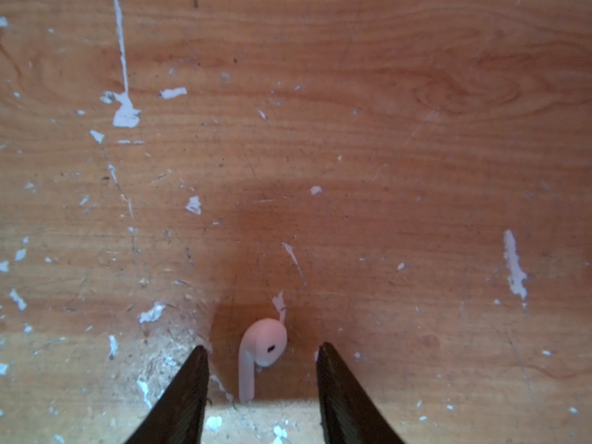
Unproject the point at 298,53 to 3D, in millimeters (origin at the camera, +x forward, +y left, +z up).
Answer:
(102, 0, 65)

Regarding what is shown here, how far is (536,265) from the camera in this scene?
123 mm

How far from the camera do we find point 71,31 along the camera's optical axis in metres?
0.086

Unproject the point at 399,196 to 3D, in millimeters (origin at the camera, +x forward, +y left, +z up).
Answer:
(112, -42, 10)

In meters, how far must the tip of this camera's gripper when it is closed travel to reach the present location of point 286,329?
0.015

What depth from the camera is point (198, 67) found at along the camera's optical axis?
9.5cm

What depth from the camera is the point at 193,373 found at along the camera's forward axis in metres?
0.074

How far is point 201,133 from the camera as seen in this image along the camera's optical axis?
9.7 cm

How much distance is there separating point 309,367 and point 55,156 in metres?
0.132

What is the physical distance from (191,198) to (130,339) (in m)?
0.060

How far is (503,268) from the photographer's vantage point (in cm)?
12.1

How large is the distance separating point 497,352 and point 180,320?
0.137 meters

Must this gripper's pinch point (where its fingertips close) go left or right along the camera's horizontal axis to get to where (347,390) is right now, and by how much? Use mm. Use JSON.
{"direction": "right", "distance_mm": 27}

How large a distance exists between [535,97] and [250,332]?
0.501 ft

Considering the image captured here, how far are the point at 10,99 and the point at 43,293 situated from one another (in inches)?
2.92

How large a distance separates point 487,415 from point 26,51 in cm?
24.0

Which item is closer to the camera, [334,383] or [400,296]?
[334,383]

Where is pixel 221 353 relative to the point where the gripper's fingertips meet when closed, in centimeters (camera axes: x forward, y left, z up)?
(0.7, 1.8, -0.3)

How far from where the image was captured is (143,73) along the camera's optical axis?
0.092 m

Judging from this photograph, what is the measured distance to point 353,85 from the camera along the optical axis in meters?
0.106

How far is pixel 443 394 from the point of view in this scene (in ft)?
0.391

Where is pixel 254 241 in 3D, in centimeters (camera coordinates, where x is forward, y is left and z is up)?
(10.2, 1.8, -0.7)

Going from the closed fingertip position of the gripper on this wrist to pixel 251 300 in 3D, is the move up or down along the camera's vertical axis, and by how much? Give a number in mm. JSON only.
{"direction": "up", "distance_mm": 17}

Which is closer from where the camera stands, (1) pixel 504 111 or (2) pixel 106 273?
(2) pixel 106 273
